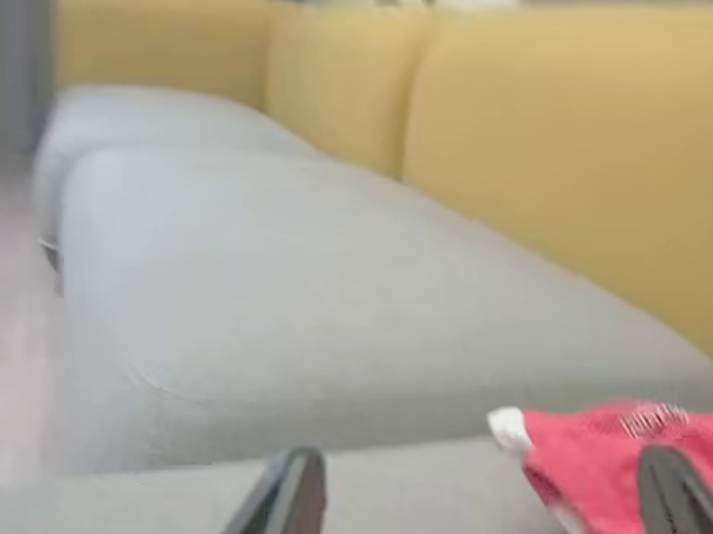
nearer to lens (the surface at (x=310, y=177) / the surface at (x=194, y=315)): the surface at (x=194, y=315)
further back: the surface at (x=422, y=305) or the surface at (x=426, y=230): the surface at (x=426, y=230)
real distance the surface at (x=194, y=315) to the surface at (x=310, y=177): 64.1 centimeters
